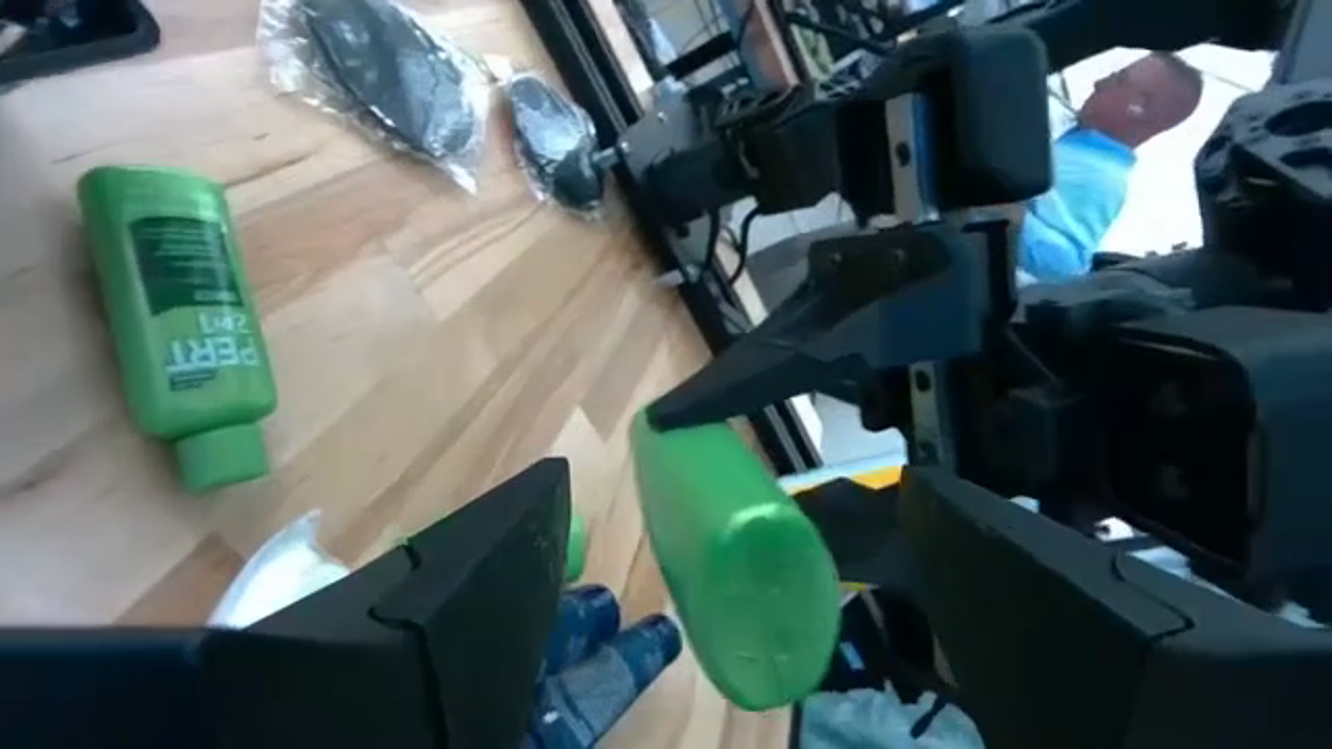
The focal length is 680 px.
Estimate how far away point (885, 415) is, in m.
0.202
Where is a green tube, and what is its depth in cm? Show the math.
Position in the image: (200, 394)
Endpoints: (146, 167), (222, 483)
Apparent size = √((222 − 146)² + (483 − 167)²) = 325 px
True size ≈ 9.9 cm
Depth = focal length × true size / apparent size = 680 × 9.9 / 325 = 20.7 cm
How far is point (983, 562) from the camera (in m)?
0.079
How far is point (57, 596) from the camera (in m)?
0.175
